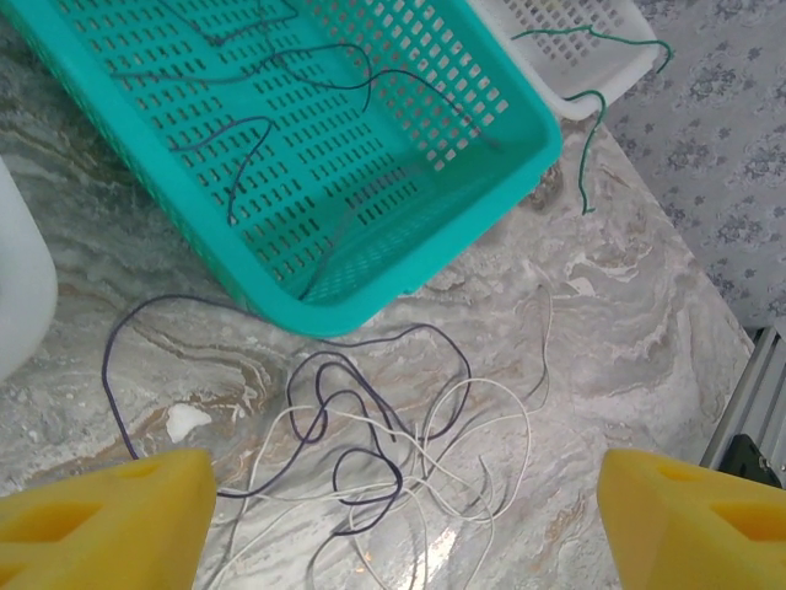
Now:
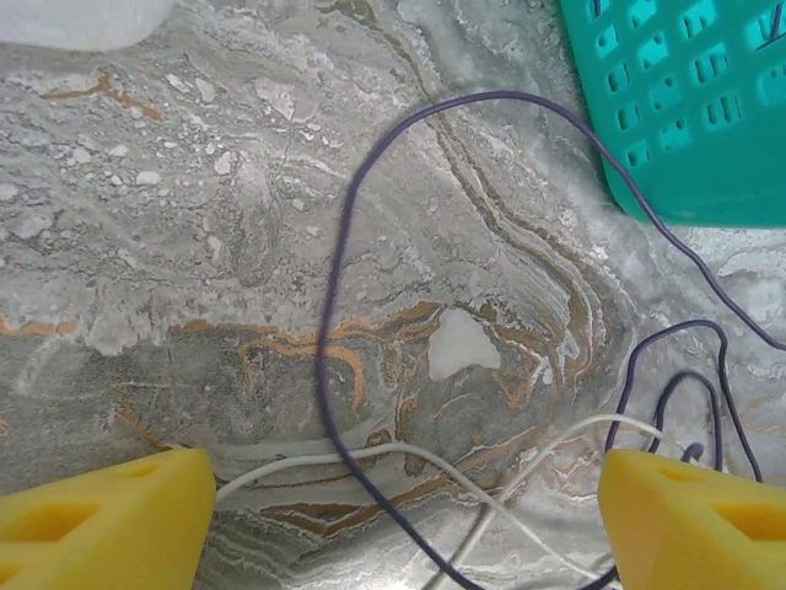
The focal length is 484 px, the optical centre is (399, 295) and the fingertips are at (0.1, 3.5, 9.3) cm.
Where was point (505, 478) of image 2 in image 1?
[234, 471]
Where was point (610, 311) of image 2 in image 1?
[269, 365]
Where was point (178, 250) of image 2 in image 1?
[15, 445]
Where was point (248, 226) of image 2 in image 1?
[47, 418]
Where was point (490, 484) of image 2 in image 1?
[226, 477]
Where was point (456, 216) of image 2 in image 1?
[159, 361]
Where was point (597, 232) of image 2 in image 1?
[247, 330]
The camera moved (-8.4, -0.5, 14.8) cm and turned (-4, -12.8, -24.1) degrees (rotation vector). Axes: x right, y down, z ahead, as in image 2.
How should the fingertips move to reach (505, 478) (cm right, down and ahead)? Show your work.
Match in image 1: (234, 471)
Lens distortion: small
Without the rotation = (234, 471) rotated by (4, 12.8, 24.1) degrees = (302, 371)
Disparity in x = 302 - 505 = -203 px
Pixels from centre = 302 - 399 = -97 px
Depth = (focal length * move right - pixels from centre * move ahead) / disparity = (484 * (-8.4) - (-97) * 14.8) / (-203) = (-4065.6 - (-1435.6)) / (-203) = -2630 / (-203) = 13.0 cm
Right of the camera = (x - centre x) * depth / focal length = (505 - 399) * 13.0 / 484 = 2.8 cm
Down from the camera = (y - centre y) * depth / focal length = (478 - 295) * 13.0 / 484 = 4.9 cm
Offset = (right, down, depth) - fingertips = (2.8, 4.9, 13.0) - (0.1, 3.5, 9.3) = (2.7, 1.4, 3.7) cm
Between the fingers? no
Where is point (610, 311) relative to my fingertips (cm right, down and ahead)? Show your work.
Match in image 1: (269, 365)
Lens distortion: small
Without the rotation = (269, 365) rotated by (4, 12.8, 24.1) degrees = (368, 295)
Disparity in x = 368 - 610 = -242 px
Pixels from centre = 368 - 399 = -31 px
Depth = (focal length * move right - pixels from centre * move ahead) / disparity = (484 * (-8.4) - (-31) * 14.8) / (-242) = (-4065.6 - (-458.8)) / (-242) = -3606.8 / (-242) = 14.9 cm
Right of the camera = (x - centre x) * depth / focal length = (610 - 399) * 14.9 / 484 = 6.5 cm
Down from the camera = (y - centre y) * depth / focal length = (311 - 295) * 14.9 / 484 = 0.5 cm
Offset = (right, down, depth) - fingertips = (6.5, 0.5, 14.9) - (0.1, 3.5, 9.3) = (6.4, -3.0, 5.6) cm
Between the fingers? no
